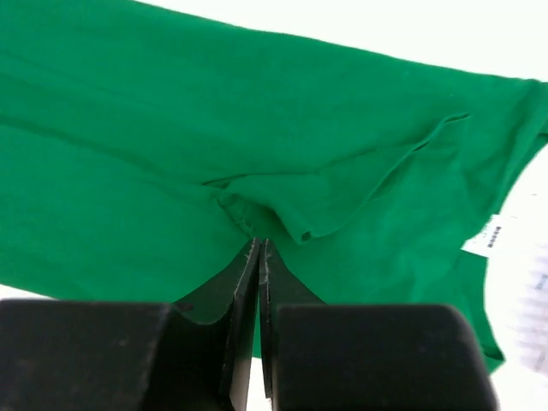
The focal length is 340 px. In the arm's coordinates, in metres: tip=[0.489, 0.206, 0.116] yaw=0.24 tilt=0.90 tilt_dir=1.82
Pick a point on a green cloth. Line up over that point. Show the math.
Green cloth: at (168, 136)
Where the gripper would land: (266, 236)
Error right in the picture: about -0.070 m
Error up in the picture: about 0.069 m
Picture right, in the arm's axes = (cos(yaw), sin(yaw)) = (cos(0.24), sin(0.24)) = (0.971, 0.238)
Picture up, in the arm's axes = (-sin(yaw), cos(yaw)) = (-0.238, 0.971)
Move = error right * picture right + error up * picture up = -0.070 * (0.971, 0.238) + 0.069 * (-0.238, 0.971) = (-0.084, 0.050) m
New position = tip + move = (0.489, 0.206) + (-0.084, 0.050) = (0.405, 0.256) m
Distance to move = sqrt((-0.084)^2 + 0.050^2) = 0.098 m
Lined up already (within 0.02 m)? 0.098 >= 0.02, so no
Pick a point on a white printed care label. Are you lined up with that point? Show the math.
White printed care label: at (482, 244)
Where the gripper would land: (266, 236)
Error right in the picture: about 0.158 m
Error up in the picture: about -0.006 m
Picture right, in the arm's axes = (cos(yaw), sin(yaw)) = (cos(0.24), sin(0.24)) = (0.971, 0.238)
Picture up, in the arm's axes = (-sin(yaw), cos(yaw)) = (-0.238, 0.971)
Move = error right * picture right + error up * picture up = 0.158 * (0.971, 0.238) + (-0.006) * (-0.238, 0.971) = (0.155, 0.032) m
New position = tip + move = (0.489, 0.206) + (0.155, 0.032) = (0.644, 0.238) m
Distance to move = sqrt(0.155^2 + 0.032^2) = 0.158 m
Lined up (within 0.02 m)? 0.158 >= 0.02, so no
